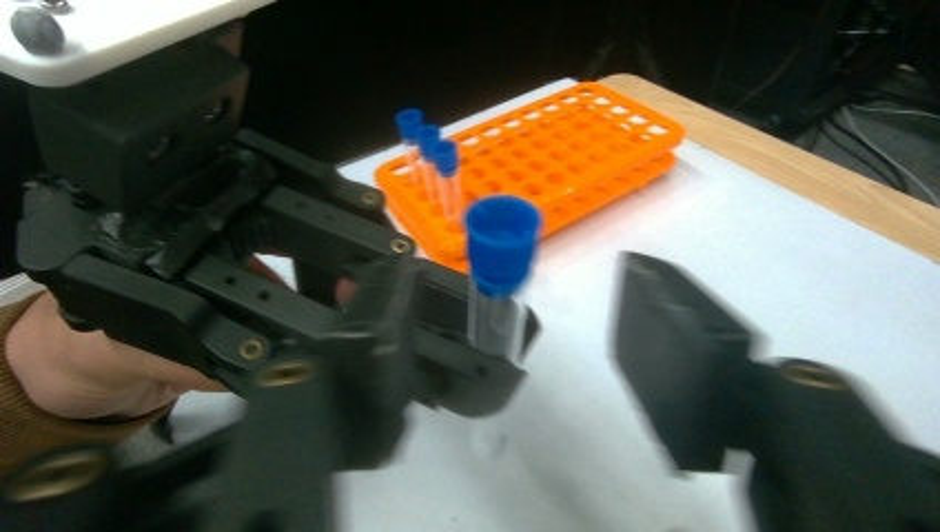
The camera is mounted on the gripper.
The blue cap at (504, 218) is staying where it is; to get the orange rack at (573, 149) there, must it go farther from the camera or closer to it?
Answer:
closer
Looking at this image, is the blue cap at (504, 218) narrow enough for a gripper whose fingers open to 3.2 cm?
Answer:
yes
